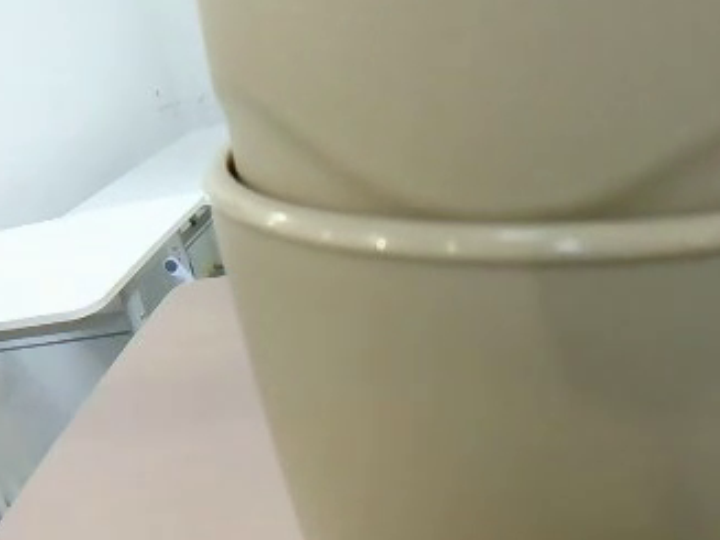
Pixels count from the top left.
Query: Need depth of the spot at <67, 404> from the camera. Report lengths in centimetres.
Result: Measured from the camera, the spot at <67, 404> is 230.9cm away.
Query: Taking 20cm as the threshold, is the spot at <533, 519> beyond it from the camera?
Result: No.
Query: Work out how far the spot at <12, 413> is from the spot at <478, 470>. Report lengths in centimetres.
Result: Going straight from the spot at <12, 413> to the spot at <478, 470> covers 220.7cm.
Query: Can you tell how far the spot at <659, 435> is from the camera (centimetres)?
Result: The depth of the spot at <659, 435> is 6.4cm.
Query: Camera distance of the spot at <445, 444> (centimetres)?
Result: The distance between the lens and the spot at <445, 444> is 7.0cm.
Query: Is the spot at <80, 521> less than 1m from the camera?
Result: Yes.
